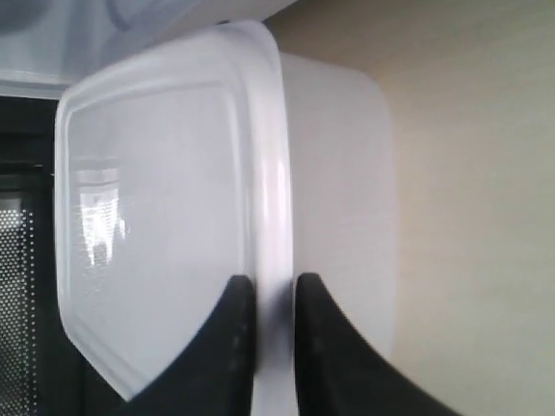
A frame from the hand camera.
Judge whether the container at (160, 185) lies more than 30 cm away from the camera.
No

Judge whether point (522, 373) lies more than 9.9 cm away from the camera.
Yes

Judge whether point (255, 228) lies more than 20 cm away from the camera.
No

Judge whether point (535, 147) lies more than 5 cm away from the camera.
Yes

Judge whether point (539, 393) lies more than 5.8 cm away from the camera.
Yes

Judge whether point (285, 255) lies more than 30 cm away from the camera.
No

